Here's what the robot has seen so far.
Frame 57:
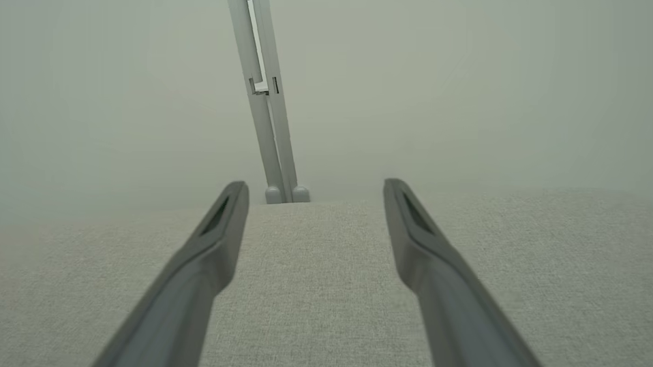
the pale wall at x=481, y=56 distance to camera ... 658 millimetres
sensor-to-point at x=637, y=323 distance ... 272 millimetres
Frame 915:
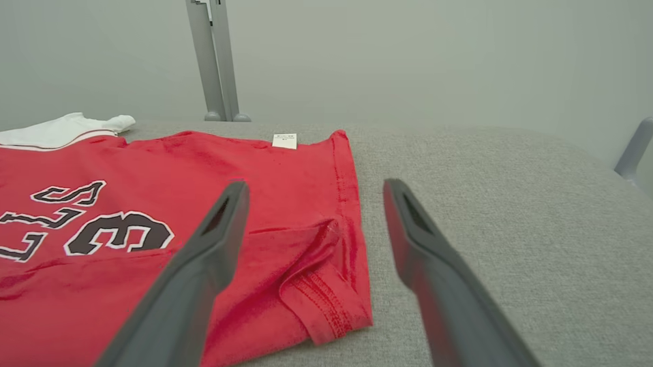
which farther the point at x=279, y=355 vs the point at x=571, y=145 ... The point at x=571, y=145
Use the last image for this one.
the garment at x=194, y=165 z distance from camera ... 316 millimetres
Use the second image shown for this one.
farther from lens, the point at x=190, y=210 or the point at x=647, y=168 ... The point at x=647, y=168
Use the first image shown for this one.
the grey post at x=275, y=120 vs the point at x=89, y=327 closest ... The point at x=89, y=327
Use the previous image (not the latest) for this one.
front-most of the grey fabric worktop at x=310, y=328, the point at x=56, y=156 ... The grey fabric worktop at x=310, y=328
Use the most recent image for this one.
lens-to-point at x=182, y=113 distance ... 759 millimetres
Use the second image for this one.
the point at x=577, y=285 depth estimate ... 242 millimetres
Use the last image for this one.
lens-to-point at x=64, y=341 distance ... 180 millimetres
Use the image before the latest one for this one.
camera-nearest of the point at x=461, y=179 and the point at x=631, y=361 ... The point at x=631, y=361
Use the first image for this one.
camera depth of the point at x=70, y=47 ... 686 millimetres
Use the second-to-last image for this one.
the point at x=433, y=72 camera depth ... 675 millimetres
